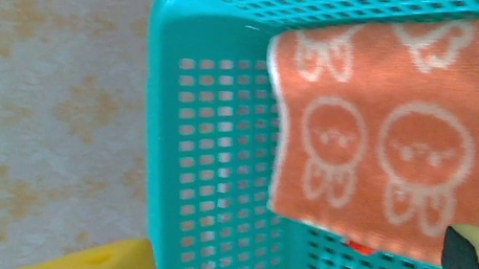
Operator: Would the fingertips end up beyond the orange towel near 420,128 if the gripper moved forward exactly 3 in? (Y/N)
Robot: N
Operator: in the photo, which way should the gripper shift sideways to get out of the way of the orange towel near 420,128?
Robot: left
